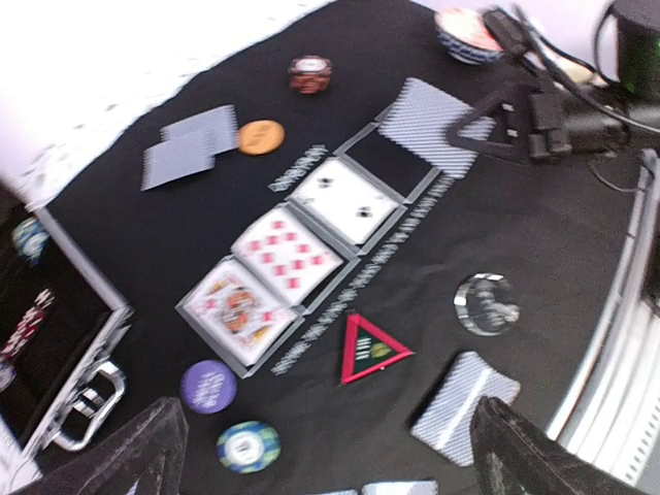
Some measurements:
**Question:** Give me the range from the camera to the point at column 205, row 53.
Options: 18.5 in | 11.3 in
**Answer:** 18.5 in

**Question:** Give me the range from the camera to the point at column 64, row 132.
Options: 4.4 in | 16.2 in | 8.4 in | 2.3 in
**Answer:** 16.2 in

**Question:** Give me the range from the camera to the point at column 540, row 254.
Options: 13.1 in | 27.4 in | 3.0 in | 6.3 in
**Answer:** 13.1 in

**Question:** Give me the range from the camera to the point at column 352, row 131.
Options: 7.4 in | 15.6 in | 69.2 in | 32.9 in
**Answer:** 15.6 in

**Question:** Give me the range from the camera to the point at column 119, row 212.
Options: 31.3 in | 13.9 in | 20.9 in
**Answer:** 13.9 in

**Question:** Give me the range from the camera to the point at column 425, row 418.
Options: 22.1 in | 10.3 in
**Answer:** 10.3 in

